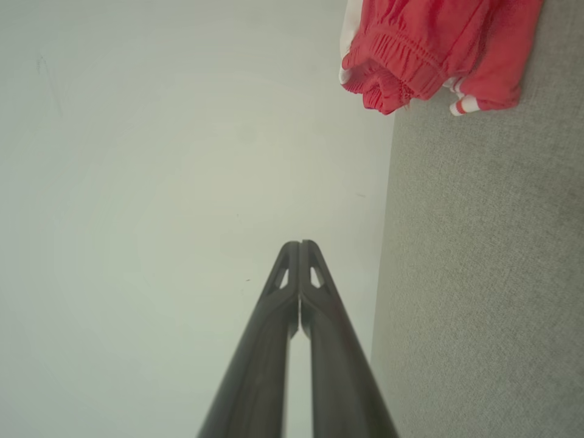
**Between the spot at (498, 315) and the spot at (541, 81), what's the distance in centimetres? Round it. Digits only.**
14

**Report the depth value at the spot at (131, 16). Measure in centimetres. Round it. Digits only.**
45

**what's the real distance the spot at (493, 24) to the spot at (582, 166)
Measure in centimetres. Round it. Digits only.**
10

